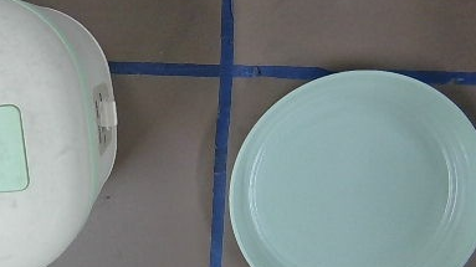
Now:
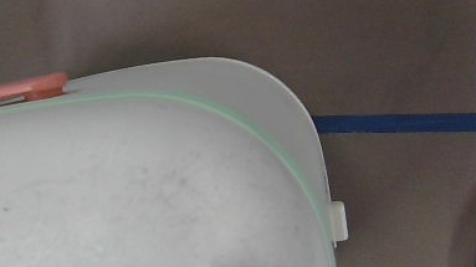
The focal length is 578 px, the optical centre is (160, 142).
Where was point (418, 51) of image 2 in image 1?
[178, 20]
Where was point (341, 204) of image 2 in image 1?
[114, 102]
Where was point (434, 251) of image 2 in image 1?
[188, 160]
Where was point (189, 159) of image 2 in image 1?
[0, 18]
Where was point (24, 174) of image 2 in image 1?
out of view
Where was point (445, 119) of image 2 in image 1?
[195, 68]
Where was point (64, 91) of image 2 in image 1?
out of view
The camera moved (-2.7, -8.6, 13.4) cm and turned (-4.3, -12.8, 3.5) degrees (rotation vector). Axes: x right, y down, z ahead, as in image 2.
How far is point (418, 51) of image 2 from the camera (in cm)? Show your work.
Match in image 1: (178, 20)
Lens distortion: small
Without the rotation = (178, 20) rotated by (4.3, 12.8, -3.5) degrees = (303, -36)
Parallax in x = 303 − 418 = -115 px
Pixels from centre = 303 − 160 = 143 px
Depth = (focal length × move right − pixels from centre × move ahead) ÷ parallax = (578 × (-2.7) − 143 × 13.4) ÷ (-115) = (-1560.6 − 1916.2) ÷ (-115) = -3476.8 ÷ (-115) = 30.2 cm
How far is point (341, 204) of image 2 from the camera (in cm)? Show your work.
Match in image 1: (114, 102)
Lens distortion: small
Without the rotation = (114, 102) rotated by (4.3, 12.8, -3.5) degrees = (240, 56)
Parallax in y = 56 − 204 = -148 px
Pixels from centre = 56 − 142 = -86 px
Depth = (focal length × move down − pixels from centre × move ahead) ÷ parallax = (578 × (-8.6) − (-86) × 13.4) ÷ (-148) = (-4970.8 − (-1152.4)) ÷ (-148) = -3818.4 ÷ (-148) = 25.8 cm
